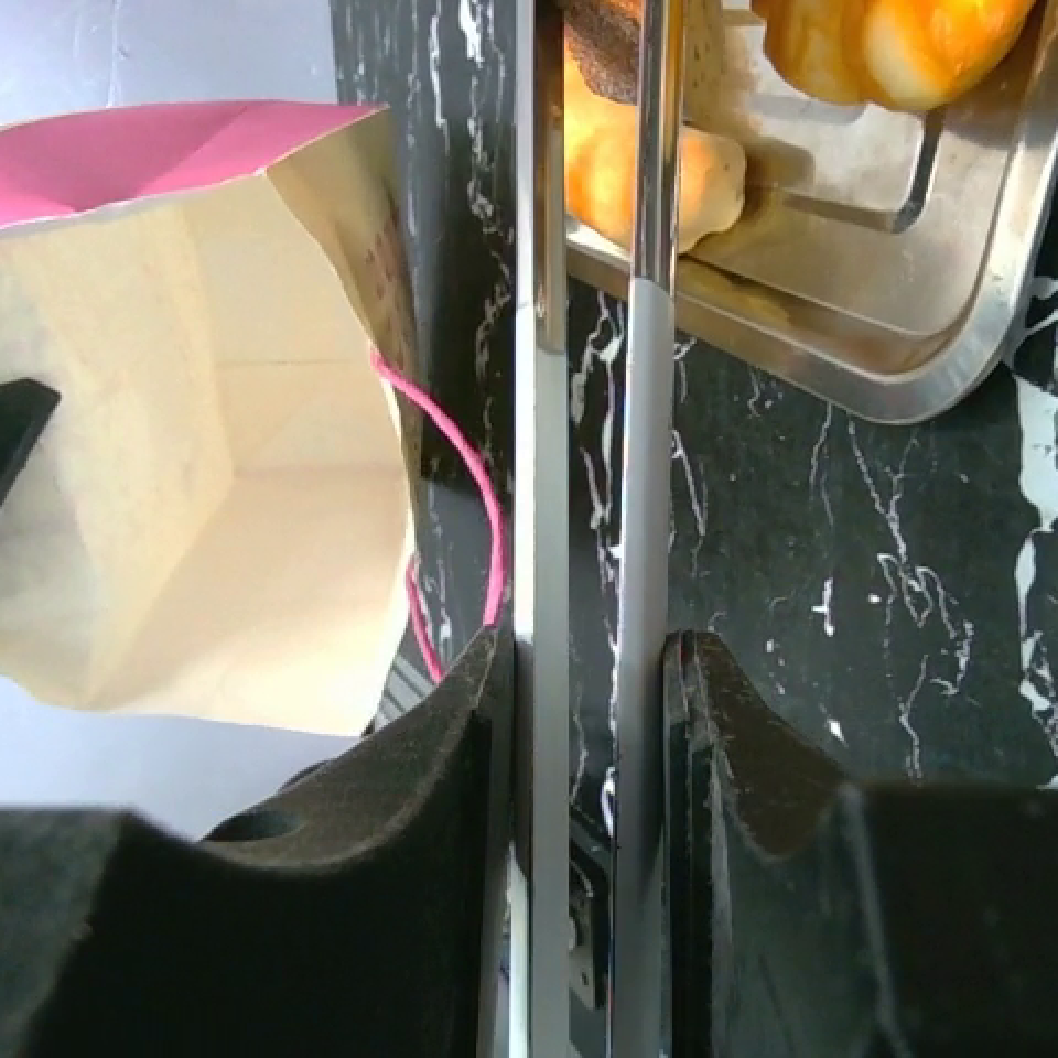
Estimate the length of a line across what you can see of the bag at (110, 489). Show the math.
Physical size ≈ 21.4 cm
Endpoints: (110, 111), (110, 708)
Size in the image = 708 - 111 = 597 px
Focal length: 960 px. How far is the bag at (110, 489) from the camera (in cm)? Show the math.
Distance = focal length × physical size / size in the image = 960 × 21.4 / 597 = 34.4 cm
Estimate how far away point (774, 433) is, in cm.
27.5
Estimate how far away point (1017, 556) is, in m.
0.21
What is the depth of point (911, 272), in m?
0.22
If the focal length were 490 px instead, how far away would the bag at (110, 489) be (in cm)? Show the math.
Distance = focal length × physical size / size in the image = 490 × 21.4 / 597 = 17.6 cm
